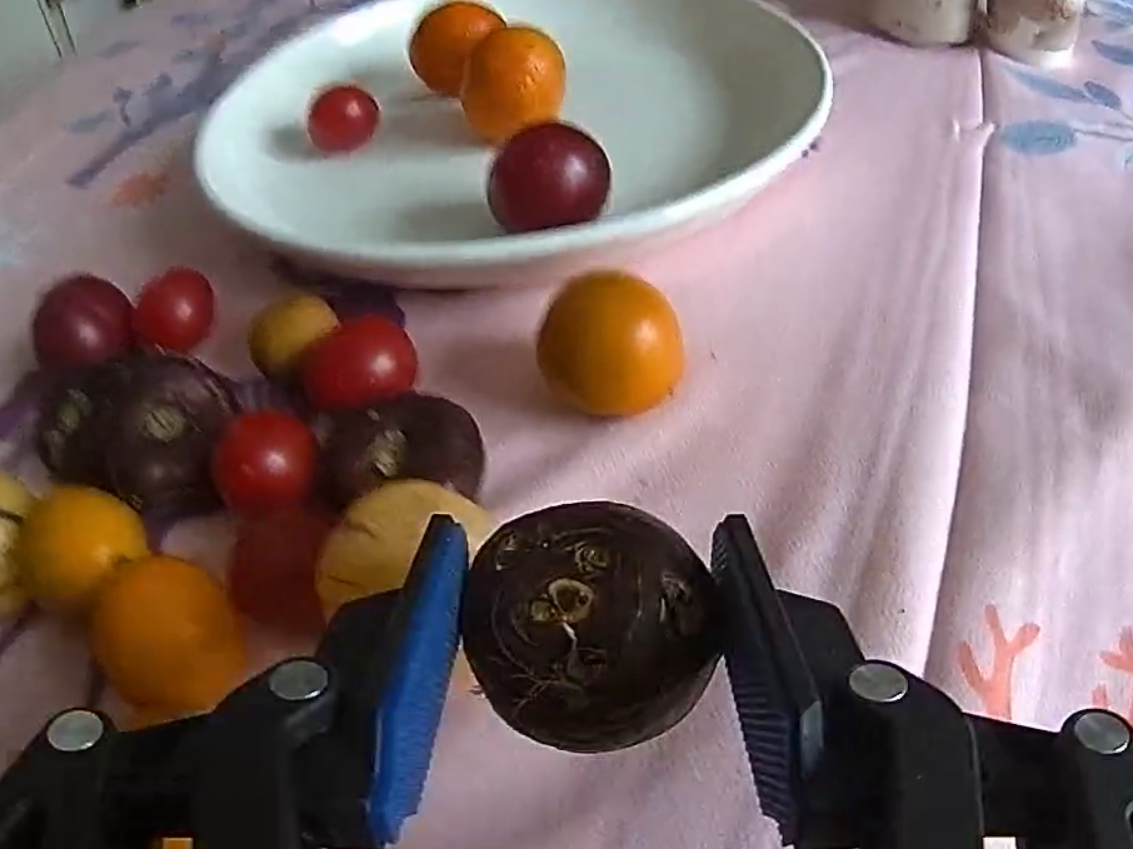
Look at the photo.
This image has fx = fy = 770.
> Imagine walking toward the camera from a point far beyond both objects along its line of sight. Which would you reach first, the dark fruit at [589, 610] or the large orange at [610, 339]?
the large orange
> Suppose the dark fruit at [589, 610] were placed in the large orange at [610, 339]'s spot. Would it appear smaller in the camera image than it does now?
yes
